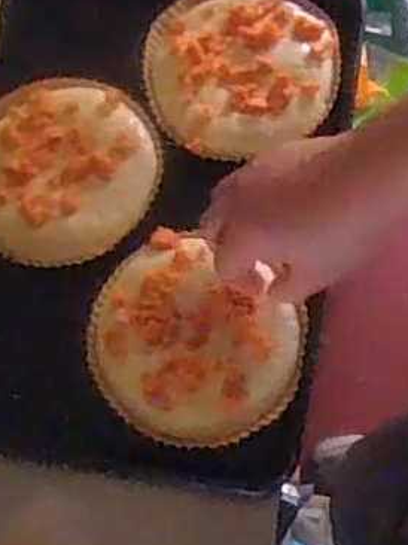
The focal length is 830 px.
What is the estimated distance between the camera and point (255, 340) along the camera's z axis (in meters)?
0.574

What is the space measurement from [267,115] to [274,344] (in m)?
0.176

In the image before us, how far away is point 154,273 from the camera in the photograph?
1.930 ft

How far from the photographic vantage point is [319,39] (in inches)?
25.39

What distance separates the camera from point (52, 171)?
62.6 centimetres

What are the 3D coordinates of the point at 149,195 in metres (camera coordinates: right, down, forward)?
(-0.040, -0.057, 0.628)

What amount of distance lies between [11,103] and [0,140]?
33 millimetres

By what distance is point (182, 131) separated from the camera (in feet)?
2.082

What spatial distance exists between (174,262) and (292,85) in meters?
0.162

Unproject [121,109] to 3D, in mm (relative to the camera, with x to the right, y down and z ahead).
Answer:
(-62, -124, 643)

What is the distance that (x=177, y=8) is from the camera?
0.672 metres

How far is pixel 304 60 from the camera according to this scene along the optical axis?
2.084 feet

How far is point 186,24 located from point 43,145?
147 mm

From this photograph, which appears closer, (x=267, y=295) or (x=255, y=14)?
(x=267, y=295)

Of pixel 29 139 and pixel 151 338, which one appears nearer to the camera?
pixel 151 338

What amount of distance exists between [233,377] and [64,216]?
171 millimetres

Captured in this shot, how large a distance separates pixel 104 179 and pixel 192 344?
0.470ft

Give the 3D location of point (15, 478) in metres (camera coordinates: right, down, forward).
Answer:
(-0.133, 0.146, 0.590)

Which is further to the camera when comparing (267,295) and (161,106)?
(161,106)

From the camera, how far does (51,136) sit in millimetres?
636

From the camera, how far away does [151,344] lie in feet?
1.884
